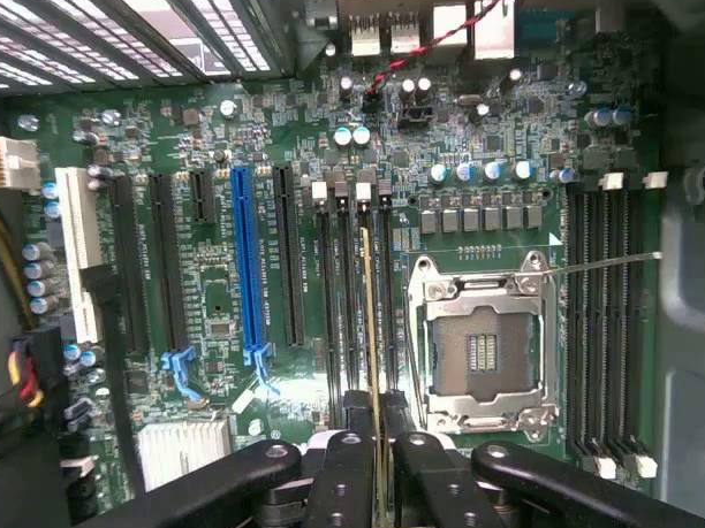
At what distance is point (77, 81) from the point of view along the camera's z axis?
20.9 cm

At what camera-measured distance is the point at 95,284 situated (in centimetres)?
21.4

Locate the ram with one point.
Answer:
[370, 318]

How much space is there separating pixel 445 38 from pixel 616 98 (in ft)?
0.322

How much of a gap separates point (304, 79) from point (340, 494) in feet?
0.645

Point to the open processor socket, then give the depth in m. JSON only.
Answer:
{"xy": [484, 346], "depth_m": 0.236}

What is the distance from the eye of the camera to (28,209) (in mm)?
232

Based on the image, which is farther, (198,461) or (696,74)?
(198,461)

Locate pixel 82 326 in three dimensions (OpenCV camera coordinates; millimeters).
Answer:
(-135, 31, 225)

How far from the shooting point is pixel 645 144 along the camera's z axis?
227mm

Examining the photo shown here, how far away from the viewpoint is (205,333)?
0.785 feet

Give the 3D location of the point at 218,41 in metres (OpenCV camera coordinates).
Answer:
(-0.052, -0.086, 0.175)

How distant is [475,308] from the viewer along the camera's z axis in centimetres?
23.3

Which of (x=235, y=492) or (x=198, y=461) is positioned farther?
(x=198, y=461)

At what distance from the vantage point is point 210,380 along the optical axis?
24.2 cm

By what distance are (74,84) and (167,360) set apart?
140 millimetres

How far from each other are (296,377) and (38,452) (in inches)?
4.93

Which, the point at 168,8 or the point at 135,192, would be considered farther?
the point at 135,192

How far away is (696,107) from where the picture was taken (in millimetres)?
204
